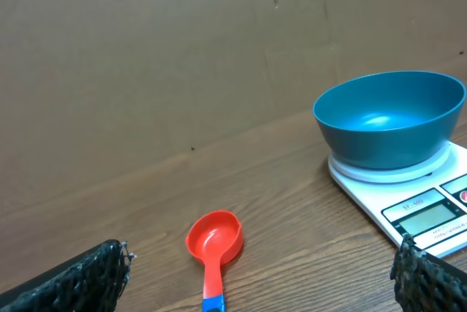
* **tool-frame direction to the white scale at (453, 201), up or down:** down
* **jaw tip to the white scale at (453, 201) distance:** 10.6 in
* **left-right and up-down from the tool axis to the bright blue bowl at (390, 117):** right: 7.2 in, then down: 2.2 in
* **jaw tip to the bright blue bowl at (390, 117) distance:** 14.6 in
